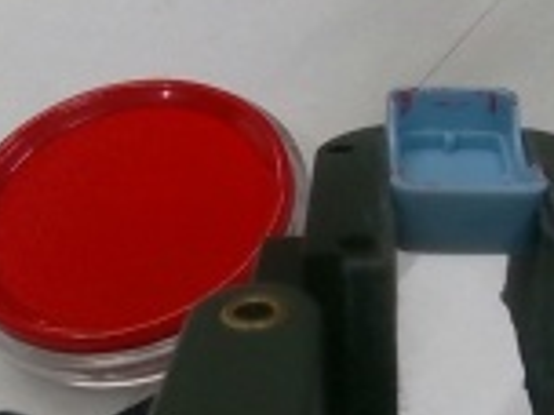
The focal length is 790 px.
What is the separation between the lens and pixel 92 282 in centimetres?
17.3

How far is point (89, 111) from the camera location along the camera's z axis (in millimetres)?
205

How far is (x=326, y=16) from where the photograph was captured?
23.9cm

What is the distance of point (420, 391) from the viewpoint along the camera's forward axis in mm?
156

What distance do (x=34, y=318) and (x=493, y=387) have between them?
94 mm

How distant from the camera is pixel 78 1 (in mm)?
261

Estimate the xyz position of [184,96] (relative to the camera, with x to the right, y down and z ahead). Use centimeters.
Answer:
(-2.2, -2.7, 20.2)

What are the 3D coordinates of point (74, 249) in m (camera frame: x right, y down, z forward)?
(-0.043, 0.009, 0.180)

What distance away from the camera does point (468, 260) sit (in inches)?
6.88

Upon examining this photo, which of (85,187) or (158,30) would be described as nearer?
(85,187)

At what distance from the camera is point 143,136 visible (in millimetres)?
199

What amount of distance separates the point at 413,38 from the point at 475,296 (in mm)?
90

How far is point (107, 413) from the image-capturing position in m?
0.167

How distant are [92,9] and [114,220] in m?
0.099

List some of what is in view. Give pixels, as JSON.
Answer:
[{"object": "blue cap", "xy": [457, 165]}]

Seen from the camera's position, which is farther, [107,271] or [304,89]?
[304,89]

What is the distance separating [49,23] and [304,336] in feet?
0.690

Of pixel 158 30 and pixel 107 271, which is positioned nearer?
pixel 107 271
